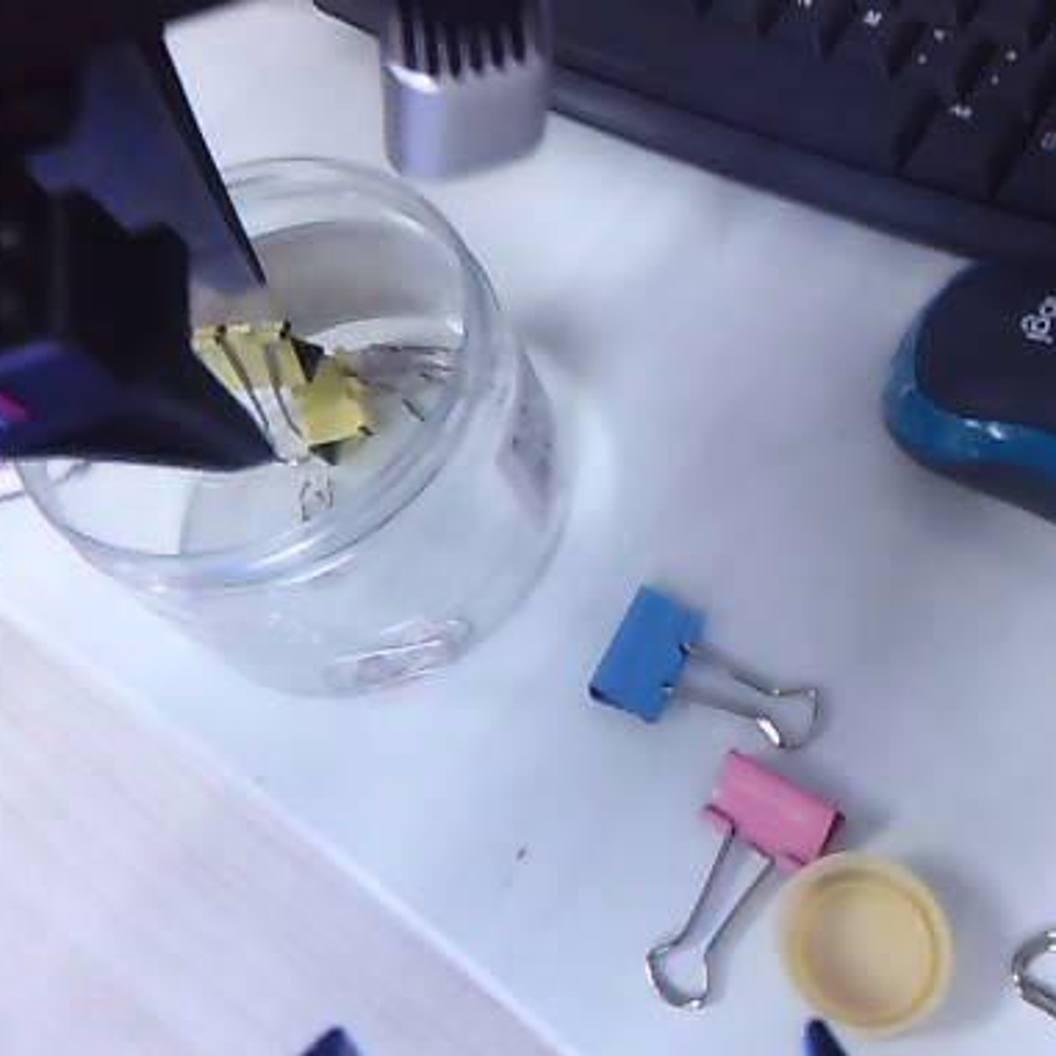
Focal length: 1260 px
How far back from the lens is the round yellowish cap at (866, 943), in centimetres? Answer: 24.1
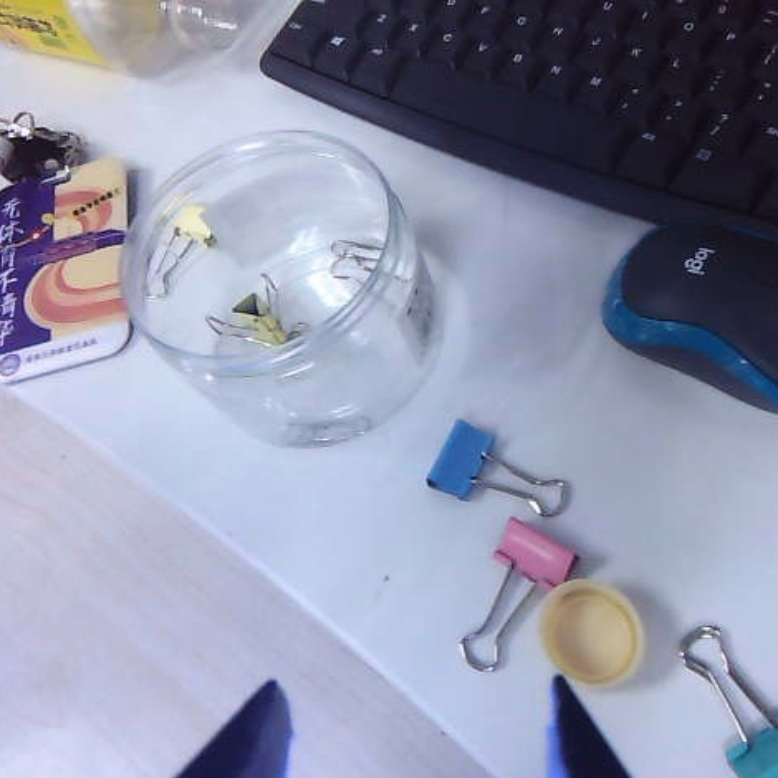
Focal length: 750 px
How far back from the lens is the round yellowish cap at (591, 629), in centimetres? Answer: 24.1
